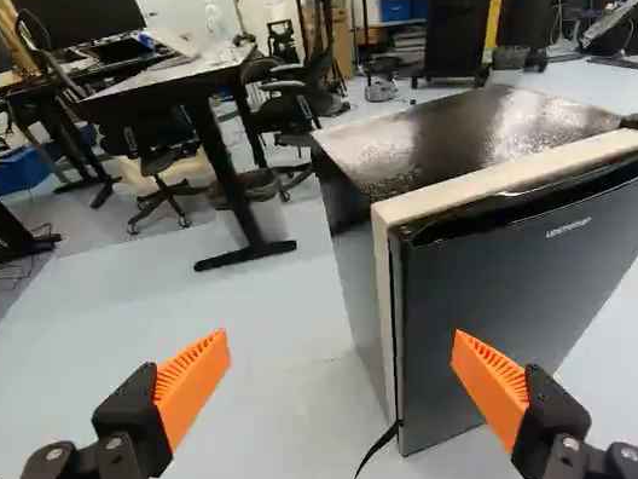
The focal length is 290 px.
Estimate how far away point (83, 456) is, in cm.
10.1
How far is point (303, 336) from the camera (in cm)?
115.4
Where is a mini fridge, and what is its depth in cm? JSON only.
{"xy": [493, 211], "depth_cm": 33.8}
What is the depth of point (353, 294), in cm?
70.2
